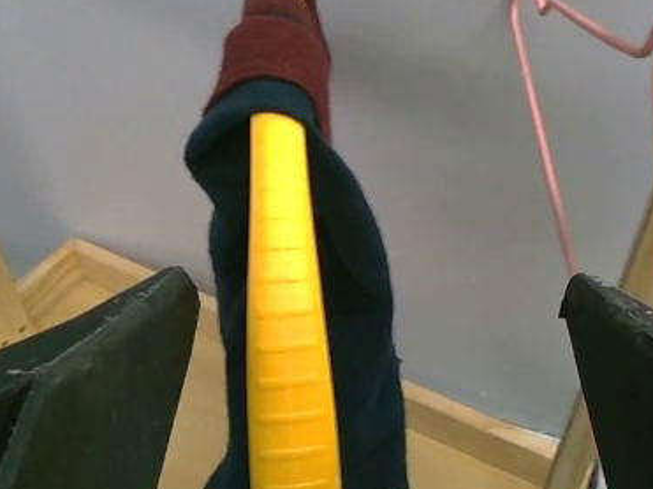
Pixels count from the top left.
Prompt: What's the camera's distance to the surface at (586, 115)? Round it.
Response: 44 cm

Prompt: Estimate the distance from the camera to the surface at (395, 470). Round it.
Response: 26 cm

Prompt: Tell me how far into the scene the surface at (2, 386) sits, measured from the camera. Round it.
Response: 9 cm

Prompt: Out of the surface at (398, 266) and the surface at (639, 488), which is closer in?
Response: the surface at (639, 488)

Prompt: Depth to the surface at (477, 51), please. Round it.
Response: 44 cm

